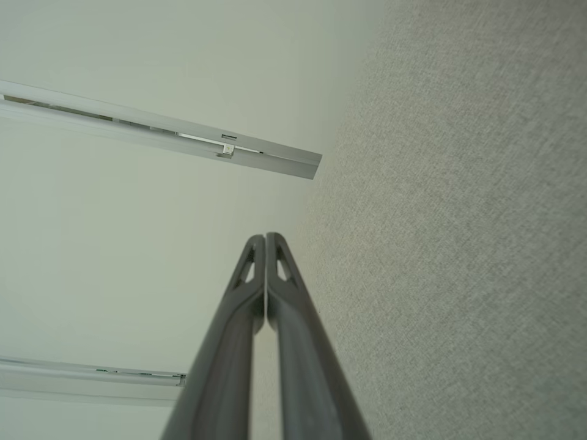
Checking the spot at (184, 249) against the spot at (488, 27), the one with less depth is the spot at (488, 27).
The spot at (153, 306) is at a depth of 99.8 cm.
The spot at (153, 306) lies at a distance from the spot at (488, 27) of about 109.0 cm.
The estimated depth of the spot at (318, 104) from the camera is 70.3 cm.
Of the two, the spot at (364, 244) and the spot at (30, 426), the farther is the spot at (30, 426).
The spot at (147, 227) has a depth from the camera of 81.9 cm.
